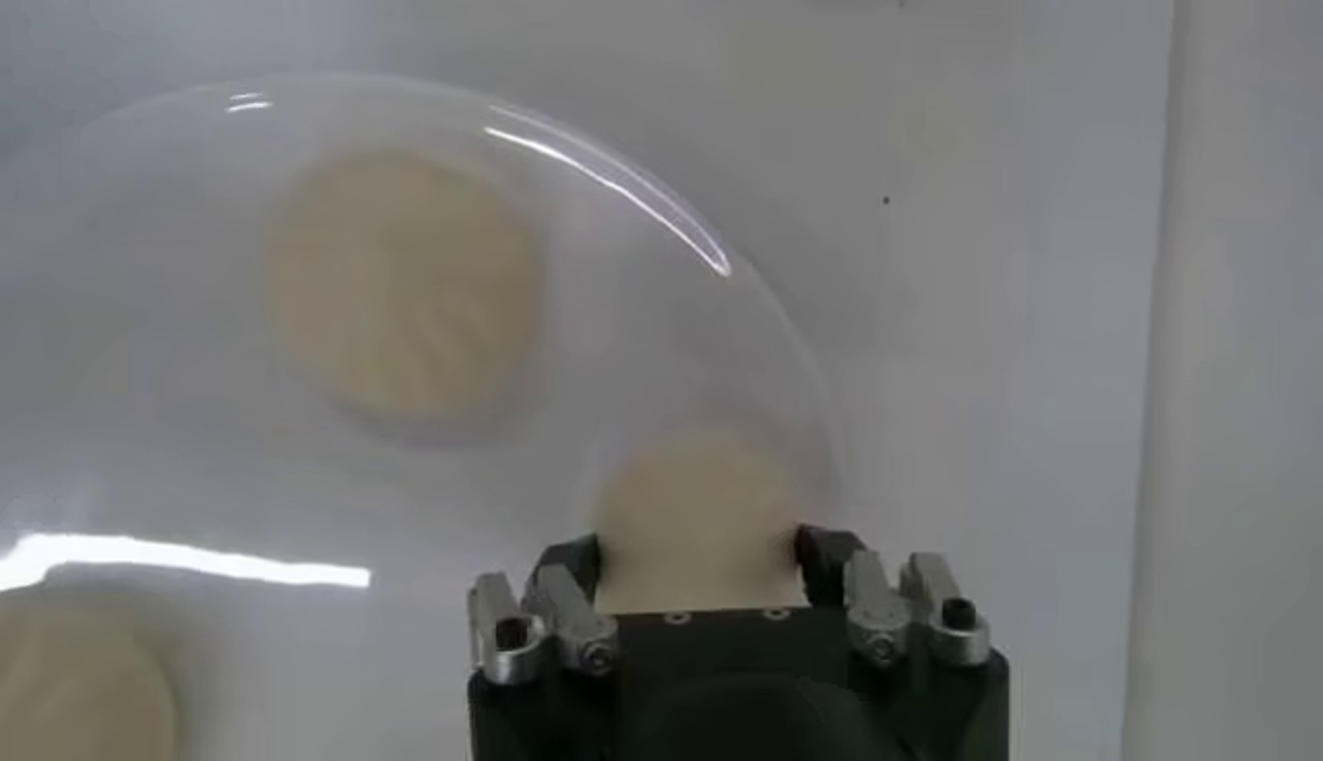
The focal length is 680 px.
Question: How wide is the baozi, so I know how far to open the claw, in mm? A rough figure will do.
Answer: 98 millimeters

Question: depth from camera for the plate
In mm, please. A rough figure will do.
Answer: 245 millimeters

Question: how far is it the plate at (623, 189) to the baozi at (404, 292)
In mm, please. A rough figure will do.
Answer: 87 millimeters

